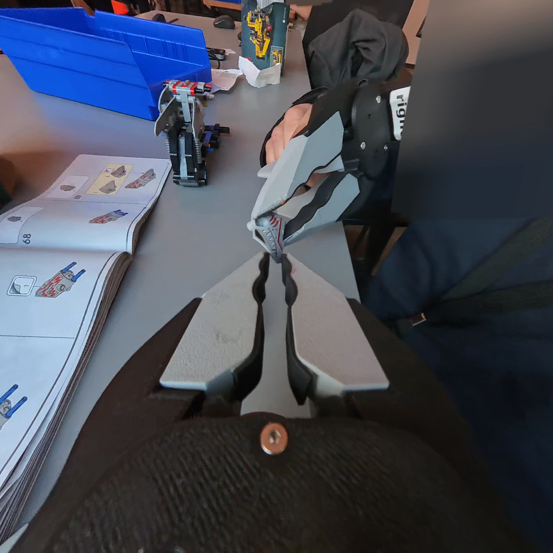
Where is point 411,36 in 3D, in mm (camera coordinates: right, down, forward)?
(1975, -3522, 3404)

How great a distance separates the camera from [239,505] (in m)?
0.041

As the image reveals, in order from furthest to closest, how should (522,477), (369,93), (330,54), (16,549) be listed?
1. (330,54)
2. (369,93)
3. (522,477)
4. (16,549)

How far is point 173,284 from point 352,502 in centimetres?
20.9

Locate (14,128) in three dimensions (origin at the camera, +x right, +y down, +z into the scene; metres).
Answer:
(-0.403, -0.227, 0.356)

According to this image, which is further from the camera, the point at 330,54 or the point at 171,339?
the point at 330,54

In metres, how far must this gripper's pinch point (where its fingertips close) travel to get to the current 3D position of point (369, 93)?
0.154

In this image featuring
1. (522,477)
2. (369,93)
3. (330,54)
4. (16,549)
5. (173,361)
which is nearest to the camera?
(16,549)

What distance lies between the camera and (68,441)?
14.1 cm

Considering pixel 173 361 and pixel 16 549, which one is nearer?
pixel 16 549

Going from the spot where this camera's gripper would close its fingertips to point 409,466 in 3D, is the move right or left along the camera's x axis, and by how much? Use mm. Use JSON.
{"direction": "right", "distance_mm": 27}

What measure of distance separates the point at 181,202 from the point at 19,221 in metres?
0.150

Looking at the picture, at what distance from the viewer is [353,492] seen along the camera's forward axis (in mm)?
43

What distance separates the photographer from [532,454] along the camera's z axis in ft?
0.448

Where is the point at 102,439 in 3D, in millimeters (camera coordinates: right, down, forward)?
(-40, 37, 53)

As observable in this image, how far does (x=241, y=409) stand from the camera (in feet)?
0.527

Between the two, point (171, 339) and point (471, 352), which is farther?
point (471, 352)

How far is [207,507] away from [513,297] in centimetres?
20.6

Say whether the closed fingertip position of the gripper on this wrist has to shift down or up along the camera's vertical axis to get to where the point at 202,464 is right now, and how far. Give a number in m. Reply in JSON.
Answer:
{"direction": "down", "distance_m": 0.052}

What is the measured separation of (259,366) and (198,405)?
0.022 m

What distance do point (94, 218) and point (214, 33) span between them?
120.1 centimetres

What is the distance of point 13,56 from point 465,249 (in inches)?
28.98

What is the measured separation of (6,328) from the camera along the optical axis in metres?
0.167

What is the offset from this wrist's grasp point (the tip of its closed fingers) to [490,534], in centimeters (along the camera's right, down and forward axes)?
(3.7, 5.9, -11.2)

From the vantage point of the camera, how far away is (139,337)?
18.4 cm

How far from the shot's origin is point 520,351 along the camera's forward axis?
14.8 cm

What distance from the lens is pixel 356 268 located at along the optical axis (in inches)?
16.23
